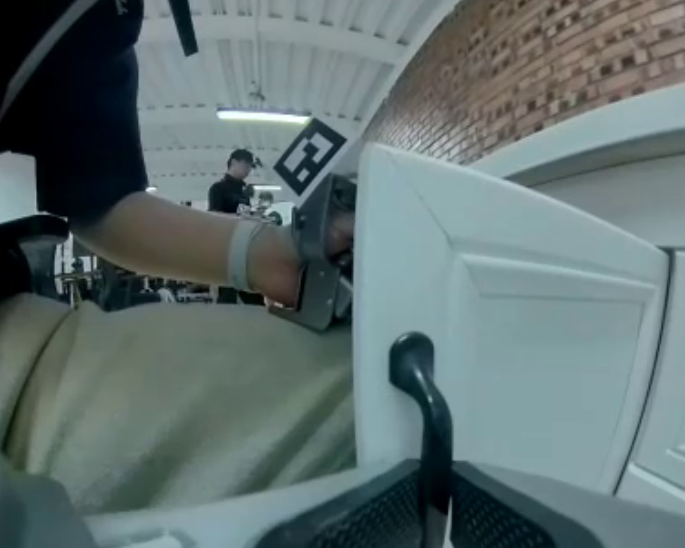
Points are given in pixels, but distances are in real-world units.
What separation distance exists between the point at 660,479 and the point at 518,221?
303mm

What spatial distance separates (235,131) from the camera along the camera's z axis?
4.410 metres

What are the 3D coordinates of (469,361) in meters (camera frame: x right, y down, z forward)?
(0.053, 0.037, 0.105)

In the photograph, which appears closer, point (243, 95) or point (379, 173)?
point (379, 173)

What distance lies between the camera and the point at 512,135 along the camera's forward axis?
94.0 cm

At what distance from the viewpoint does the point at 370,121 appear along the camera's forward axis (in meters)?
3.269

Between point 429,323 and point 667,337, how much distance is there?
0.252 m

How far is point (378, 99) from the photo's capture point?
10.013 feet

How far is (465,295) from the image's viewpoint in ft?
0.347

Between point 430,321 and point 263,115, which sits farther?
point 263,115

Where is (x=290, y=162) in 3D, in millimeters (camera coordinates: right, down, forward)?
(-43, -86, 223)

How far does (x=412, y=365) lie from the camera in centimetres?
9.7

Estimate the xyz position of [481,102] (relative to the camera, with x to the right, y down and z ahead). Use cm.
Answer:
(60.4, -86.9, 115.0)

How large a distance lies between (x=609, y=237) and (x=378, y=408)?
167mm

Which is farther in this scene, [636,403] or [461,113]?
[461,113]

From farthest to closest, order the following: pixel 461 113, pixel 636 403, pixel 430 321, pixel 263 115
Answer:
pixel 263 115, pixel 461 113, pixel 636 403, pixel 430 321

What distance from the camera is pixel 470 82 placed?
124.7cm

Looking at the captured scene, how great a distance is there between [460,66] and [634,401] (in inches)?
73.03

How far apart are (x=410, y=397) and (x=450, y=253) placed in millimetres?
61

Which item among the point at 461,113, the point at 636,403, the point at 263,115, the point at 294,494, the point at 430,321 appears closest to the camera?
the point at 294,494

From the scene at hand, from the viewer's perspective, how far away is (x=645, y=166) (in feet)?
0.524

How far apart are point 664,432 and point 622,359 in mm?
105

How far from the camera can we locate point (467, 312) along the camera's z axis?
10.6 cm
